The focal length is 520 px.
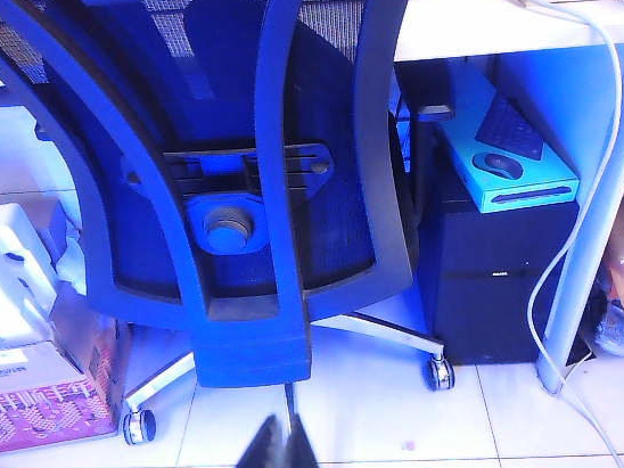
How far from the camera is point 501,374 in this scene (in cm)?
105.9

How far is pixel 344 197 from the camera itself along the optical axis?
2.032ft

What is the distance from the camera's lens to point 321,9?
459mm

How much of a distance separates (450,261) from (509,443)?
0.361 meters

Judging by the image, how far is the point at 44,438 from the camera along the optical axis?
1.050 m

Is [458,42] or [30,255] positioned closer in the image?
[458,42]

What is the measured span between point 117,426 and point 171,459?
0.135 m

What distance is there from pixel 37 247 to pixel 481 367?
86.7 cm

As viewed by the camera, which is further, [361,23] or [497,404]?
[497,404]

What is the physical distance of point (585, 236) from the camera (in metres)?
0.804

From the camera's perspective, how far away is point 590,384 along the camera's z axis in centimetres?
101.9

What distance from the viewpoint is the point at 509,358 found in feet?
3.463

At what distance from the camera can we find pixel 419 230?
100.1 centimetres

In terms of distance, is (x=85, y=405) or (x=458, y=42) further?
(x=85, y=405)

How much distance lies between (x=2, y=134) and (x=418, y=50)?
71.8cm

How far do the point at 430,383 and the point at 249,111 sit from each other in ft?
2.383

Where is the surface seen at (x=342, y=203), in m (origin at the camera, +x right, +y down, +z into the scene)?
(0.036, -0.037, 0.623)

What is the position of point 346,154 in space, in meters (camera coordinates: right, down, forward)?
(0.040, -0.091, 0.585)

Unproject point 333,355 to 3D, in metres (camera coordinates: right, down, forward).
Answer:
(0.046, 0.265, 1.134)

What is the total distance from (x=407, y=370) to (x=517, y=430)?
0.773ft

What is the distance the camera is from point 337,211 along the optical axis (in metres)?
0.627
